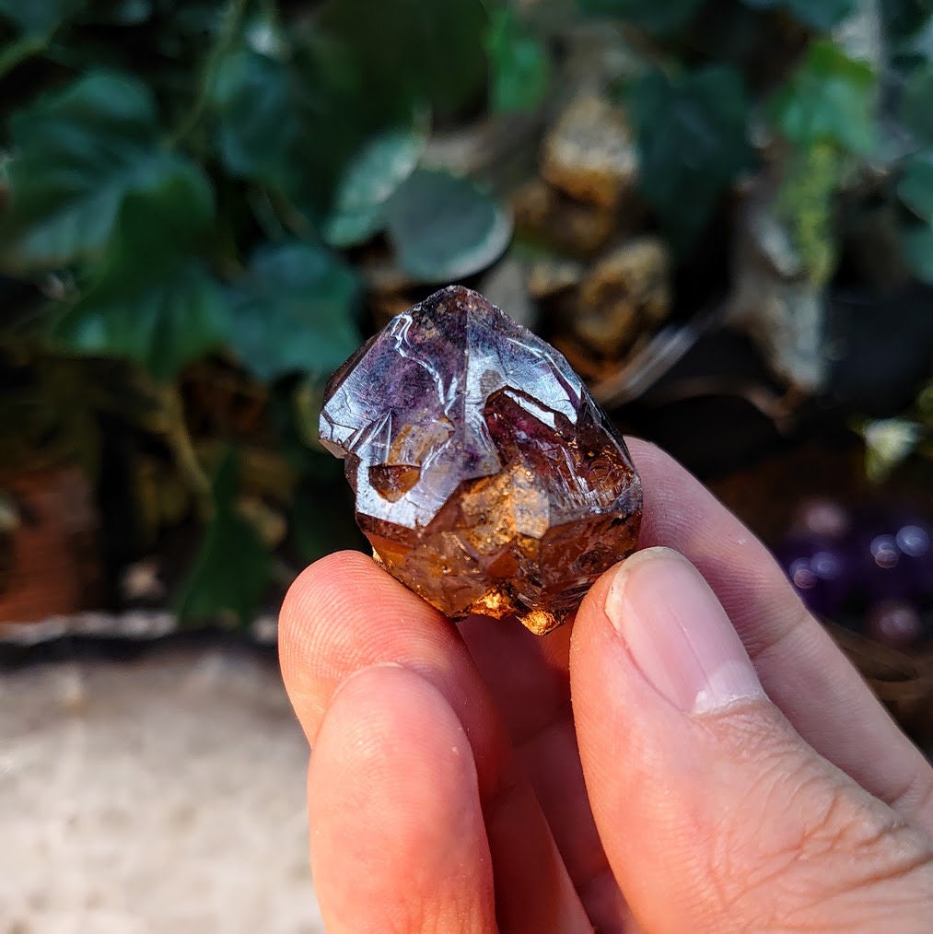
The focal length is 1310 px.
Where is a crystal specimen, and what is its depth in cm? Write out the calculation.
Pixel: (480, 462)
Endpoints: (382, 331), (581, 597)
Size in the image = sqrt((581 - 382)**2 + (597 - 331)**2) = 332 px
Physical size ~ 2.9 cm
Distance from the camera = focal length * physical size / size in the image = 1310 * 2.9 / 332 = 11.4 cm
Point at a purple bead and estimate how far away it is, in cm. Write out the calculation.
Pixel: (817, 572)
Endpoints: (796, 537), (839, 609)
Size in the image = sqrt((839 - 796)**2 + (609 - 537)**2) = 84 px
Physical size ~ 1.2 cm
Distance from the camera = focal length * physical size / size in the image = 1310 * 1.2 / 84 = 18.7 cm
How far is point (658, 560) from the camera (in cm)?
11.2
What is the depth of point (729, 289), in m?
0.186
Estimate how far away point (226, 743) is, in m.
0.176
